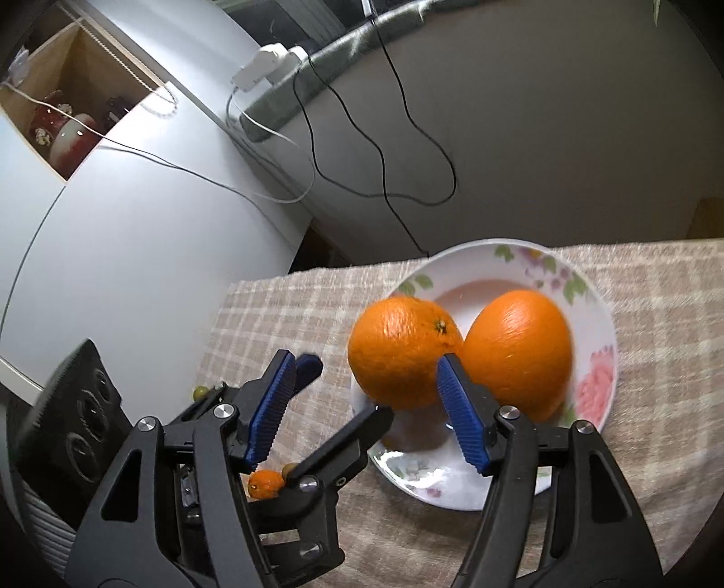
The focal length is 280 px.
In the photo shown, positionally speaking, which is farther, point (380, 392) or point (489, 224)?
point (489, 224)

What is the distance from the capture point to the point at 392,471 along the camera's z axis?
14.6 centimetres

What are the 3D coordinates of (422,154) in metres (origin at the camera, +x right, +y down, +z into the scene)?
(0.103, -0.231, 0.446)

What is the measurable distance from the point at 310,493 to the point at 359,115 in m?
0.474

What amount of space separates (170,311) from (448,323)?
18.48 inches

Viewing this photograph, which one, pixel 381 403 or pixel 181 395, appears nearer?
pixel 381 403

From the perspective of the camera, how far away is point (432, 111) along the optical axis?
366mm

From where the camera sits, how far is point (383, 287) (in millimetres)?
274

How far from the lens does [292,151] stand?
0.516m

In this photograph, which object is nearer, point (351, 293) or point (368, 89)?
point (351, 293)

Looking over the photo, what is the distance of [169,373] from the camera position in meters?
0.395

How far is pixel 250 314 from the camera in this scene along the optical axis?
1.284 feet

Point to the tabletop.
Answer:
(280, 317)

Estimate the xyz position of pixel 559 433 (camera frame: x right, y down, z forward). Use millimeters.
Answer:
(64, 49, 65)

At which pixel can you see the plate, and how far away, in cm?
[597, 317], 12.0 cm

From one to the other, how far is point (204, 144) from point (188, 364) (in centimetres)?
44.3

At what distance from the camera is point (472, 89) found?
312 millimetres

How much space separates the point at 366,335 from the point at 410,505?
0.131 m

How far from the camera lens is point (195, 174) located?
45.2cm
